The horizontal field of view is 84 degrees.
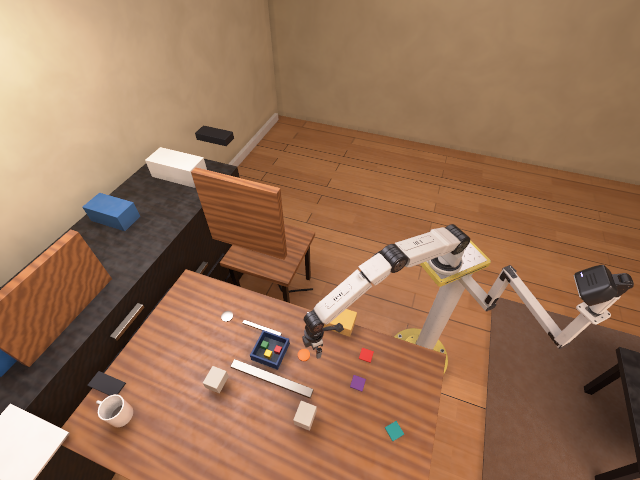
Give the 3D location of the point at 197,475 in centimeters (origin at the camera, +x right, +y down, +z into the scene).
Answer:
(-40.3, 77.5, 117.9)

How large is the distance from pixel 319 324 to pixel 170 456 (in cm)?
68.0

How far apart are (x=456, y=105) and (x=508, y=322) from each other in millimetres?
2158

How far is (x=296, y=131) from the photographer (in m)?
4.055

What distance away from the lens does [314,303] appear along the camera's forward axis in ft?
8.316

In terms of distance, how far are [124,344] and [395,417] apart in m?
1.239

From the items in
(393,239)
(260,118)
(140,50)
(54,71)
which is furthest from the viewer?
(260,118)

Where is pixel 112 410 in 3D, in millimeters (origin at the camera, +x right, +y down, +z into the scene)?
(-753, 618, 1300)

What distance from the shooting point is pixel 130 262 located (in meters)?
1.697

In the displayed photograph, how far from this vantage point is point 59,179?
1944 millimetres

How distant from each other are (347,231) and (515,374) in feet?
5.075

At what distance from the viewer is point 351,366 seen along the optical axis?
56.14 inches

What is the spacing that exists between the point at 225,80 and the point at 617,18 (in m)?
3.073

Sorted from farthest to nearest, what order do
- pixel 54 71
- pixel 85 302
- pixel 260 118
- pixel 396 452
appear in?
pixel 260 118 > pixel 54 71 > pixel 85 302 > pixel 396 452

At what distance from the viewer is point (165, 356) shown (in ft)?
4.767

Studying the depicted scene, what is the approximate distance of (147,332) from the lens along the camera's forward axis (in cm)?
152.4

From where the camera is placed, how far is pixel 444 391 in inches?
83.75

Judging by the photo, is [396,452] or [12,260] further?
[12,260]

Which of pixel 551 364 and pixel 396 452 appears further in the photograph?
pixel 551 364

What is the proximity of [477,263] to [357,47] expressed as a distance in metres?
2.779

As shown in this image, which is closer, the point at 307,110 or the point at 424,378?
the point at 424,378

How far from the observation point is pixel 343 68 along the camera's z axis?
142.99 inches

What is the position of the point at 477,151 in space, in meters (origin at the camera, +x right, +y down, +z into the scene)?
(1.647, -0.925, 3.747)
